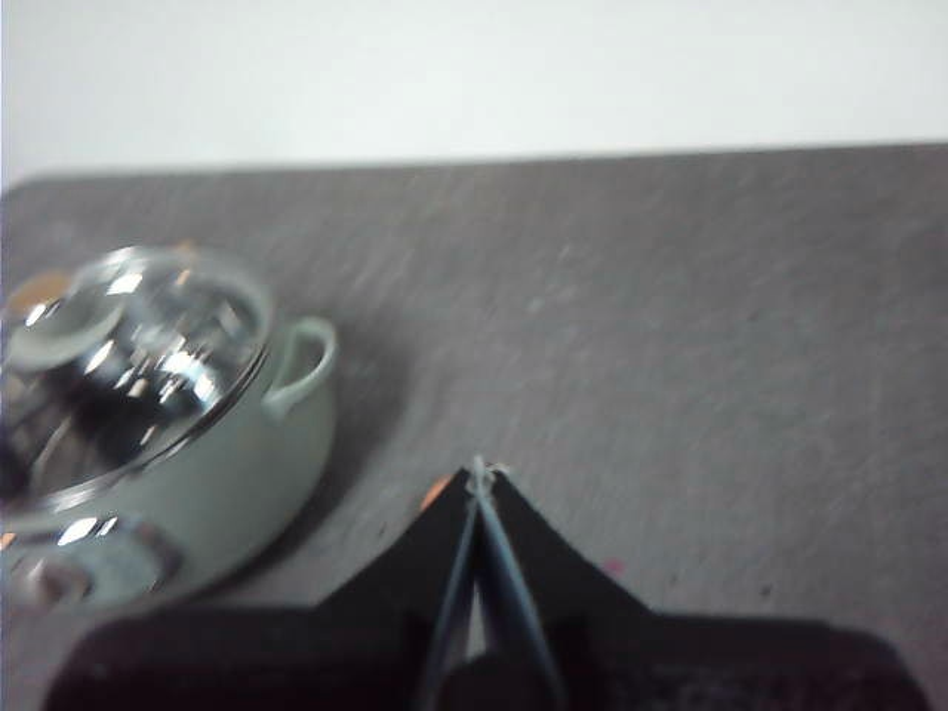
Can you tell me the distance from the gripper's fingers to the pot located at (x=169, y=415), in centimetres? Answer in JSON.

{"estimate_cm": 44.7}

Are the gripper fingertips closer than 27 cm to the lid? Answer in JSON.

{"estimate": false}

